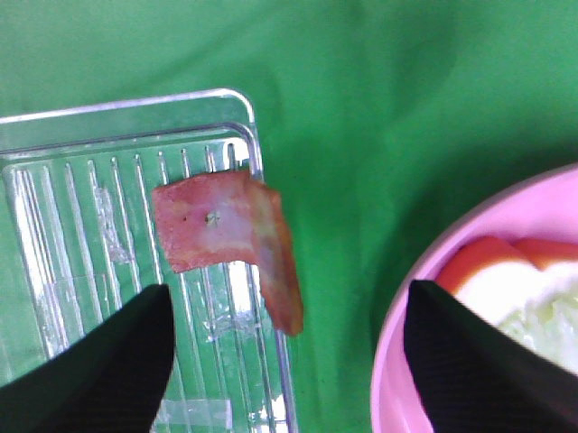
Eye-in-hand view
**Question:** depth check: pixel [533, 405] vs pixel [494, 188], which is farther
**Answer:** Probably pixel [494, 188].

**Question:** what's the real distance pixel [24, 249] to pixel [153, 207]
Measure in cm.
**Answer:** The distance is about 6.7 centimetres.

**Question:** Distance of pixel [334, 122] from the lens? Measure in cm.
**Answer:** Its depth is about 19.7 centimetres.

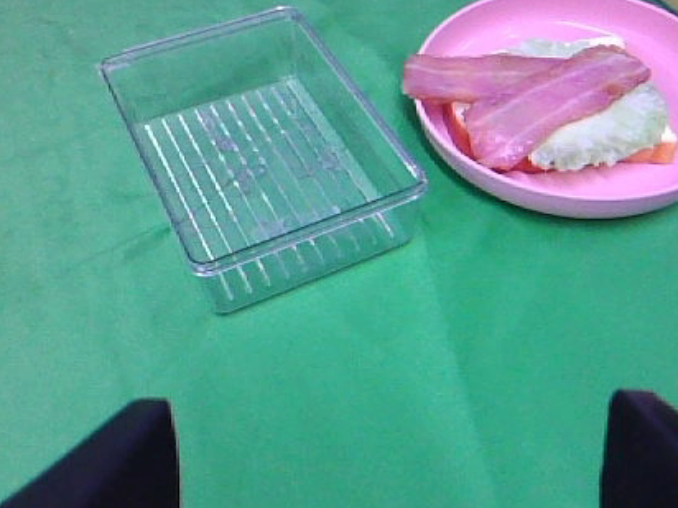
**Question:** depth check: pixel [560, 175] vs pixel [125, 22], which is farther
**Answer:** Probably pixel [125, 22].

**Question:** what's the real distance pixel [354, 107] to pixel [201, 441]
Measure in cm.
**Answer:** The distance is about 21.5 centimetres.

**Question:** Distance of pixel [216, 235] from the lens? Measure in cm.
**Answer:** Its depth is about 47.6 centimetres.

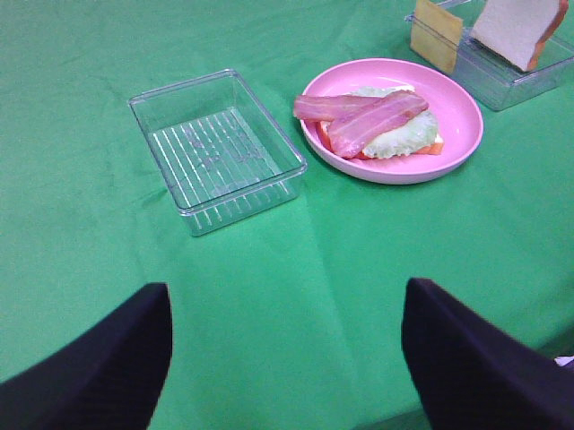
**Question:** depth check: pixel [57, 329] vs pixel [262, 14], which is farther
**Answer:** Probably pixel [262, 14].

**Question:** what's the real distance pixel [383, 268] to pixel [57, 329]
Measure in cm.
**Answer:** The distance is about 28.7 centimetres.

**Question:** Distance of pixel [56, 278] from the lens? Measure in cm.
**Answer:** Its depth is about 40.6 centimetres.

